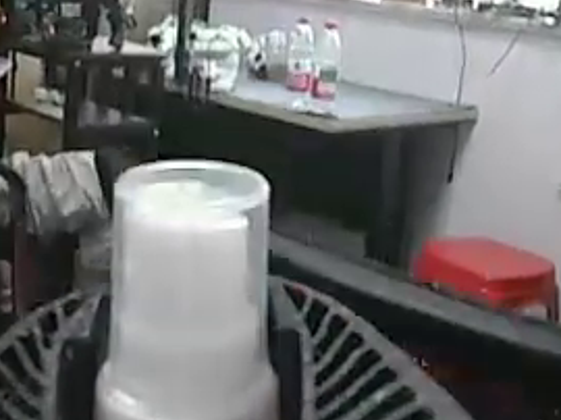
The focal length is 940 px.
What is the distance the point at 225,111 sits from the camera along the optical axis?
207.5cm

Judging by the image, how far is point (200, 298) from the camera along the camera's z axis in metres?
0.12

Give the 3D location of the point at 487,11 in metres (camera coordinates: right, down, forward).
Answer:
(0.478, -0.459, 2.176)

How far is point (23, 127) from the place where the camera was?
1931 mm

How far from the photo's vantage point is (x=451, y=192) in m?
2.29

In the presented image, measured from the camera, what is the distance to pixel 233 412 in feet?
0.39

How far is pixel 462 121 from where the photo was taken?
2.24 m

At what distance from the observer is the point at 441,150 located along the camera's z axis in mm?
2280

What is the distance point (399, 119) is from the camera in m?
2.03

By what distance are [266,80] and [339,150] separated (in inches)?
11.77

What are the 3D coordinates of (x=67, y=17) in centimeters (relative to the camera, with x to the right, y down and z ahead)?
(-42.8, -38.6, 186.1)

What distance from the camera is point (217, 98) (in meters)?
2.03

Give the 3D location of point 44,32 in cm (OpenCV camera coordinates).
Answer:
(-47.3, -35.6, 185.7)
